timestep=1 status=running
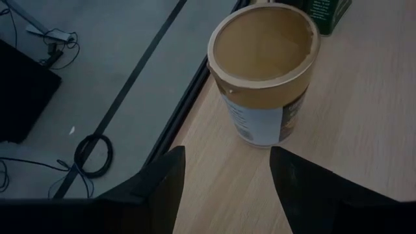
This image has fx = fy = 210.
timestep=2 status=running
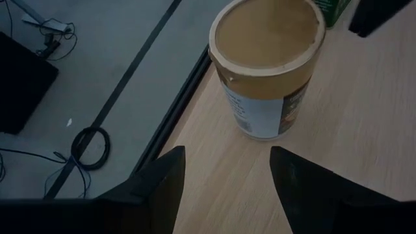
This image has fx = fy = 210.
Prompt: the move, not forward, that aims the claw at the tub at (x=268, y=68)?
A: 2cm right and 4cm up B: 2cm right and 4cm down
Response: A

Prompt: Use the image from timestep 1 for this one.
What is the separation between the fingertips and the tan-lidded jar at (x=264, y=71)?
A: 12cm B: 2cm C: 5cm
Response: C

